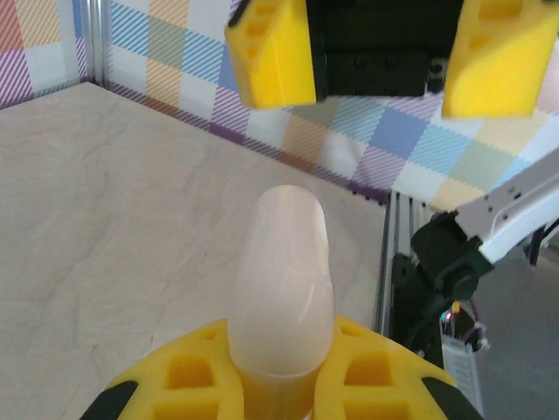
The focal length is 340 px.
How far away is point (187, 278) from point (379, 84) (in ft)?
1.123

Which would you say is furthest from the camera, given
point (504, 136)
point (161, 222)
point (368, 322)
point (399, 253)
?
point (504, 136)

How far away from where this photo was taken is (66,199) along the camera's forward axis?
480 mm

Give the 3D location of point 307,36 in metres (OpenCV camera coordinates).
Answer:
(0.015, -0.079, 0.154)

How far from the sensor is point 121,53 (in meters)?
0.781

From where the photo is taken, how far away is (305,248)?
0.070 m

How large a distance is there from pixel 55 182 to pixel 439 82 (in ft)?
1.718

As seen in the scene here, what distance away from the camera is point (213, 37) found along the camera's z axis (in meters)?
0.700

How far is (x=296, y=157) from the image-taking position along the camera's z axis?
0.787 m

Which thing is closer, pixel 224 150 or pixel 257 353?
pixel 257 353

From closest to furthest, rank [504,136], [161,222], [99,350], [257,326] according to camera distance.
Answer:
[257,326] → [99,350] → [161,222] → [504,136]

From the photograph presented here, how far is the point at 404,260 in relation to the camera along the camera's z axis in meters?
0.562

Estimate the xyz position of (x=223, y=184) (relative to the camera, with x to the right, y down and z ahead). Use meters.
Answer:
(-0.091, -0.048, 0.608)

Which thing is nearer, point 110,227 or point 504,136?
point 110,227

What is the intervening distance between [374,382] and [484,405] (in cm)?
46.0

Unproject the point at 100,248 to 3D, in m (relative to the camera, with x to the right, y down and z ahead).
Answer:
(-0.221, 0.048, 0.434)

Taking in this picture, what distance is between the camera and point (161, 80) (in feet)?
2.585

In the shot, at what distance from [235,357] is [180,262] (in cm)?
40.7

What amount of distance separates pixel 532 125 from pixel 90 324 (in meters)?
0.755

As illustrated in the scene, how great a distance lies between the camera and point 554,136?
61.2 cm

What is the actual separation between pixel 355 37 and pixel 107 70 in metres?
0.817

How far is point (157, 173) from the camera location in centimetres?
58.1

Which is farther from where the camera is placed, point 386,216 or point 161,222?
point 386,216
